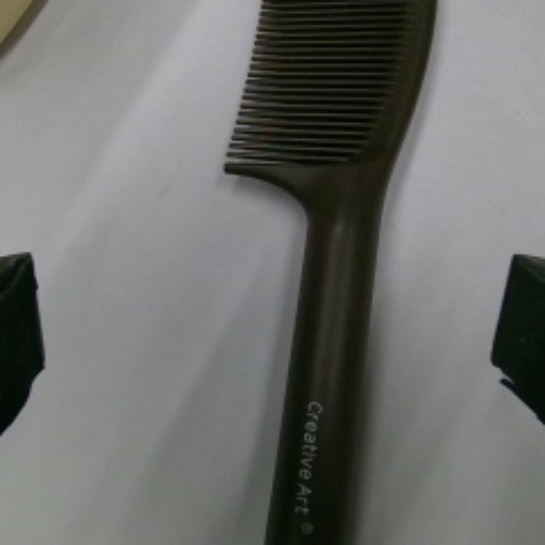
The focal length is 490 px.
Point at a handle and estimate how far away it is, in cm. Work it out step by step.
Pixel: (325, 384)
Endpoints: (290, 365), (363, 373)
Size in the image = √((363 - 290)² + (373 - 365)²) = 73 px
Real size ≈ 1.8 cm
Distance = focal length · real size / size in the image = 490 · 1.8 / 73 = 12.1 cm
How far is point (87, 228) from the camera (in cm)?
15.2
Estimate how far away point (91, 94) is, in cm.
16.0
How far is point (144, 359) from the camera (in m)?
0.14
